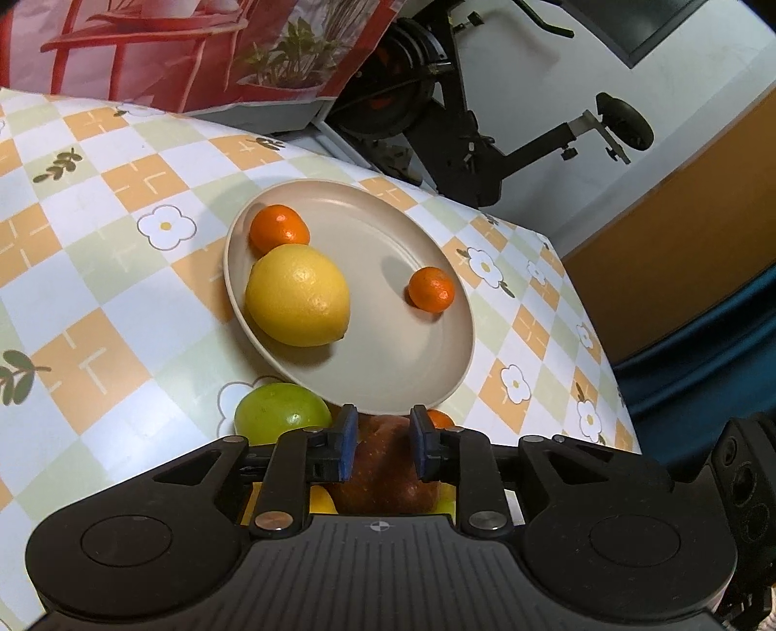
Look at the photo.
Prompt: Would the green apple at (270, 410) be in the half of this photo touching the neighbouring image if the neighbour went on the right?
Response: No

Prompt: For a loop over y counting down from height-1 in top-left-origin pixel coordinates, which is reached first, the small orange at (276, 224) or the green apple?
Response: The green apple

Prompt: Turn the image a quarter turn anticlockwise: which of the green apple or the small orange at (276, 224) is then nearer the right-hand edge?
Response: The green apple

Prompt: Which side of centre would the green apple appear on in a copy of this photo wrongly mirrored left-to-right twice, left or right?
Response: Left

